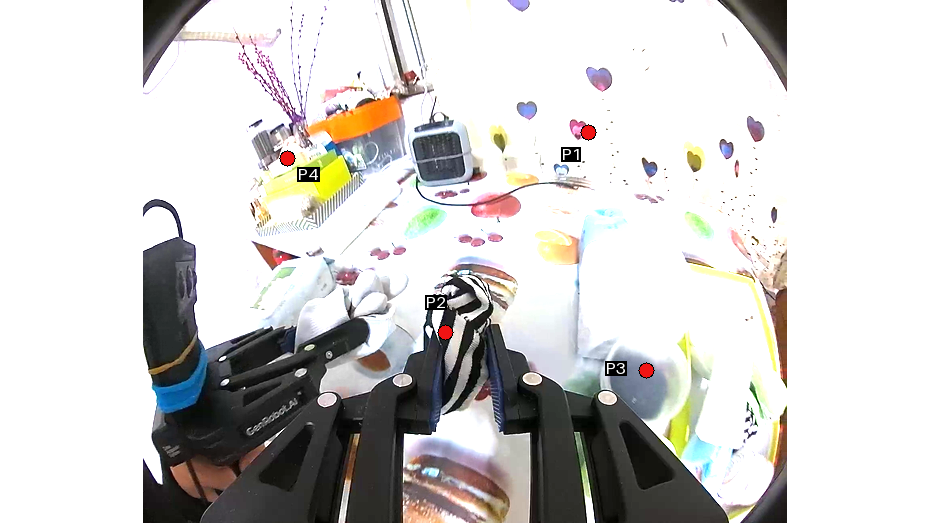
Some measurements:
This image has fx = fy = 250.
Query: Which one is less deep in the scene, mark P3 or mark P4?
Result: mark P3
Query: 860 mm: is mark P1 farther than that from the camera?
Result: no
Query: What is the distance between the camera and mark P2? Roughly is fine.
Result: approx. 102 mm
